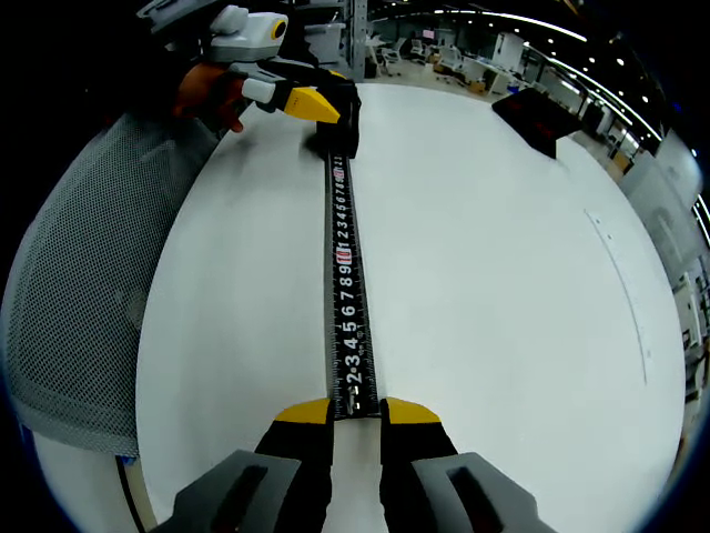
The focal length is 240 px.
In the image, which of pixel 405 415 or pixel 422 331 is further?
pixel 422 331

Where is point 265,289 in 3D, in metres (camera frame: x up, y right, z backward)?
(-0.004, -0.066, -0.160)

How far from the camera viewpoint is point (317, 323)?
0.15 meters

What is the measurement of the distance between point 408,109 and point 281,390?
432 millimetres

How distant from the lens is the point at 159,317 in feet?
0.47

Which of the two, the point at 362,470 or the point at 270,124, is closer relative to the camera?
the point at 362,470

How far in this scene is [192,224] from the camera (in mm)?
190

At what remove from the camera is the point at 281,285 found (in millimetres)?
161

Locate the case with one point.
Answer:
[338, 122]

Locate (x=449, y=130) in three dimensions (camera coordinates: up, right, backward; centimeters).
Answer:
(23.3, 14.1, -28.4)

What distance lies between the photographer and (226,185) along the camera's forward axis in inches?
8.55

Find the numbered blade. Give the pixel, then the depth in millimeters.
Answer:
[346,278], 151 millimeters

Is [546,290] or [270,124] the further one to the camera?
[270,124]

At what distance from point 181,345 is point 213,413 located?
2.25 inches

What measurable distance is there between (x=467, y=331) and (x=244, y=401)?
15.5 centimetres

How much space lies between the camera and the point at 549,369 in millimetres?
132

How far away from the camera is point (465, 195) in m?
0.21

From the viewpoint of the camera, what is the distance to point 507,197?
0.711 ft

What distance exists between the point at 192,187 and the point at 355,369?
28.4cm
